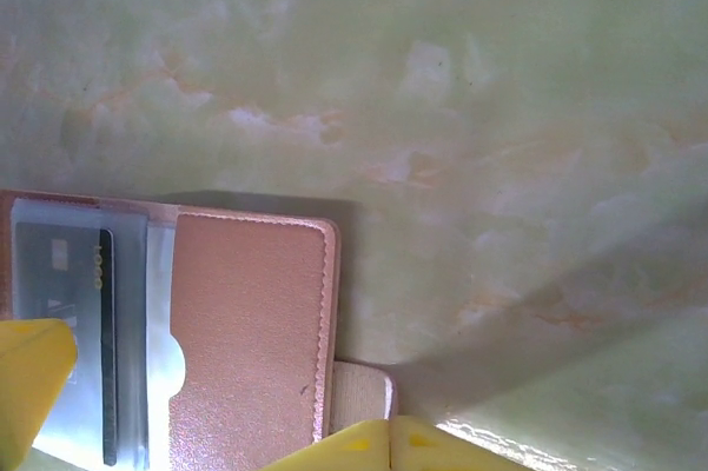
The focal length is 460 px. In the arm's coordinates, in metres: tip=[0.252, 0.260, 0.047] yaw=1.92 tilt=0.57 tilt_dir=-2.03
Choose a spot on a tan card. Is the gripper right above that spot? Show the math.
Tan card: pixel (363, 392)
Going straight down, the gripper lands at: (440, 390)
Gap right in the image ~ -0.023 m
Gap up in the image ~ -0.003 m
Image right, in the arm's axes = (cos(yaw), sin(yaw)) = (cos(1.92), sin(1.92)) = (-0.342, 0.940)
Image up, in the arm's axes = (-sin(yaw), cos(yaw)) = (-0.940, -0.342)
Move = gap right * image right + gap up * image up = -0.023 * (-0.342, 0.940) + (-0.003) * (-0.940, -0.342) = (0.011, -0.021) m
Goal = tip + move = (0.252, 0.260) + (0.011, -0.021) = (0.263, 0.239) m
Length of the move = sqrt(0.011**2 + (-0.021)**2) = 0.024 m
Lined up (within 0.02 m)? 0.024 >= 0.02, so no
